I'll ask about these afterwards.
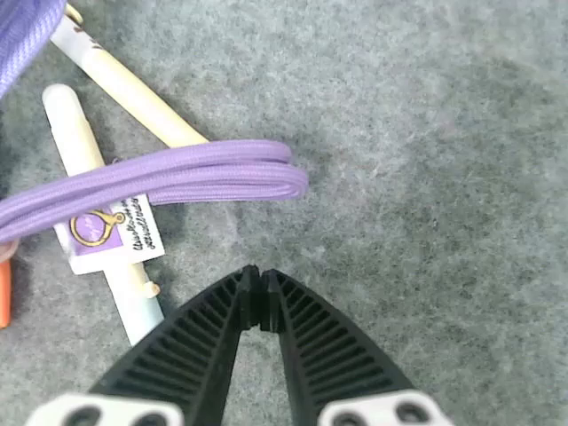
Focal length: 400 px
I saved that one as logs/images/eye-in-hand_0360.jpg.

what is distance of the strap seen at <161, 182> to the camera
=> Maybe 12.5 centimetres.
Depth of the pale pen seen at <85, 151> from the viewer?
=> About 14.6 centimetres from the camera.
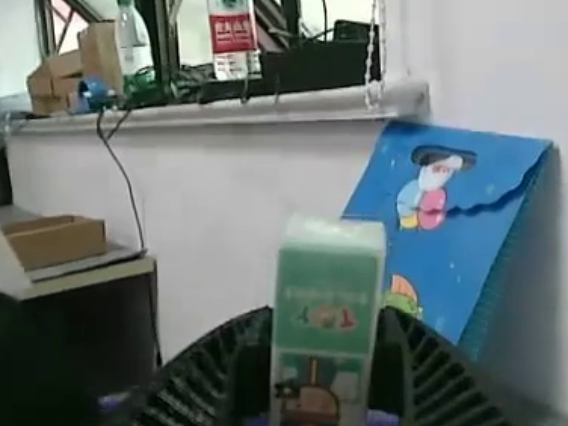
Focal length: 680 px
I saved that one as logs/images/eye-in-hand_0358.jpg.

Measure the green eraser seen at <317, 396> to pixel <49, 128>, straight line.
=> Best guess: 164.5 centimetres.
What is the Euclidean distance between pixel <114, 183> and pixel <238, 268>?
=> I'd say 51.8 centimetres.
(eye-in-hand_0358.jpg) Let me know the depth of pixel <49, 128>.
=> Approximately 165.4 centimetres.
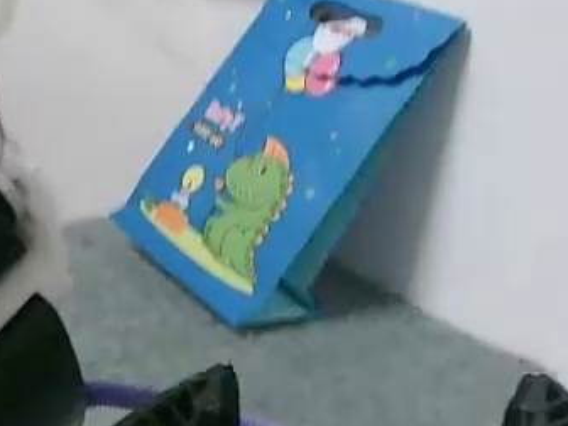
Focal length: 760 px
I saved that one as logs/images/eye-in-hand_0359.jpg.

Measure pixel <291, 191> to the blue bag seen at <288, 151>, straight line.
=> About 3.3 centimetres apart.
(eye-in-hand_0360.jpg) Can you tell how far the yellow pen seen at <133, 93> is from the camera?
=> The depth is 15.0 centimetres.
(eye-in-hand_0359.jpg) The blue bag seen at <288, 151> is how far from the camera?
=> Around 54.3 centimetres.
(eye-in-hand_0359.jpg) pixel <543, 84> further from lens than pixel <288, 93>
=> No
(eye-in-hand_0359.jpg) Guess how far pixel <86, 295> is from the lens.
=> 54.2 centimetres, roughly.
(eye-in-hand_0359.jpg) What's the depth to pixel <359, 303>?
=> Somewhere near 57.1 centimetres.
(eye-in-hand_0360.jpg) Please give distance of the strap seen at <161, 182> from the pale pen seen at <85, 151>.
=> 4.3 centimetres or so.
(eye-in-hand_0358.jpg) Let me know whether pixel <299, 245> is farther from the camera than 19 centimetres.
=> No
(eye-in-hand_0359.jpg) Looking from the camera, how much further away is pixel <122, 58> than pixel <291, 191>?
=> Roughly 35.5 centimetres farther from the camera.
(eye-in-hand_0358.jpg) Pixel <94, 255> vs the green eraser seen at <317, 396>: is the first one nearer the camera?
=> No
